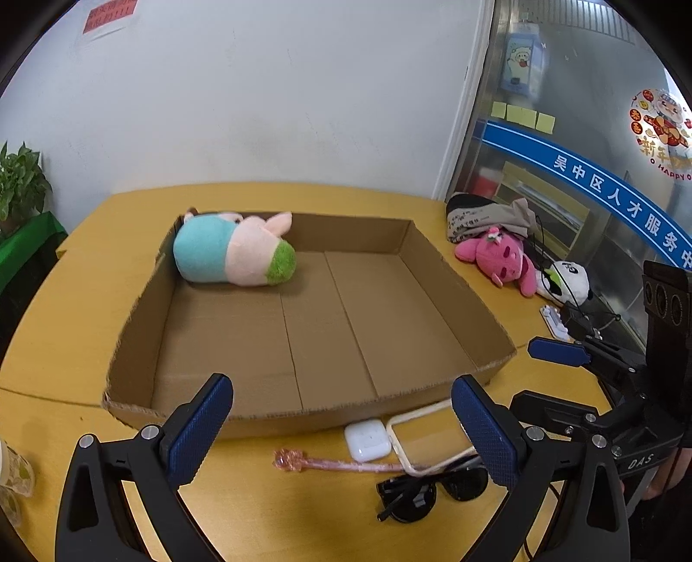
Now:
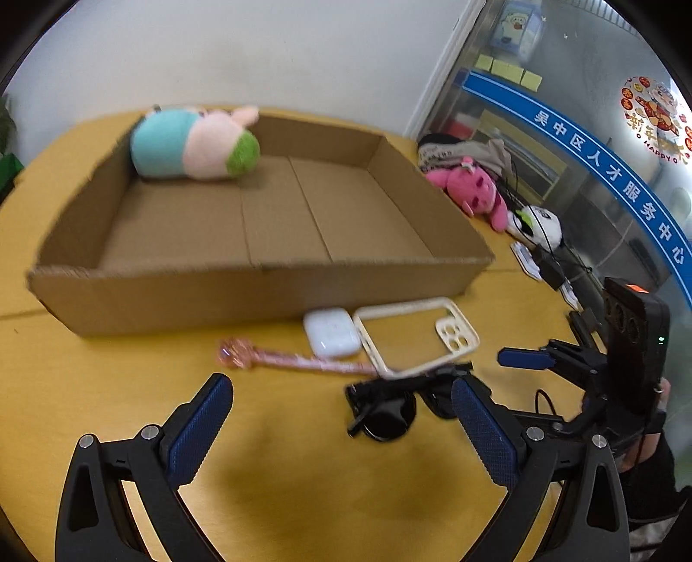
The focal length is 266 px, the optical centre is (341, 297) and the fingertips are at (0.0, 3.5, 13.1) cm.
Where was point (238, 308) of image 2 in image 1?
[289, 426]
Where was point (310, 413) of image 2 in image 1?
[348, 503]
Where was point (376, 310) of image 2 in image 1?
[406, 416]
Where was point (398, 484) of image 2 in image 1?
[416, 553]
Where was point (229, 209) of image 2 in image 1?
[272, 320]
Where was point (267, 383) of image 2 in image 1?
[314, 481]
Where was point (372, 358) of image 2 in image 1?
[401, 459]
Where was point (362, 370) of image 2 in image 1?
[392, 469]
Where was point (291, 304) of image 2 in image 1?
[333, 423]
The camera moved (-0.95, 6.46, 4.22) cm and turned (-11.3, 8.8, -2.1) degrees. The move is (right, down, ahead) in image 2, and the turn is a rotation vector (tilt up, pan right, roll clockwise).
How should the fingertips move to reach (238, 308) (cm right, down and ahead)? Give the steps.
Match in image 1: (289, 426)
Lens distortion: too large to triangulate
Estimated depth ≈ 18.1 cm
Right of the camera ≈ -7.5 cm
Down from the camera ≈ 0.8 cm
From the fingertips = (right, down, depth) − fingertips = (-7.5, 0.8, 18.1) − (0.0, 3.5, 13.1) = (-7.5, -2.7, 5.0) cm
Is that point where the fingertips would close? no
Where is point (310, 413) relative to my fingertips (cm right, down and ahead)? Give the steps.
Match in image 1: (348, 503)
Lens distortion: too large to triangulate
Estimated depth ≈ 18.5 cm
Right of the camera ≈ -2.3 cm
Down from the camera ≈ 8.7 cm
From the fingertips = (right, down, depth) − fingertips = (-2.3, 8.7, 18.5) − (0.0, 3.5, 13.1) = (-2.3, 5.2, 5.4) cm
Is that point where the fingertips would close? no
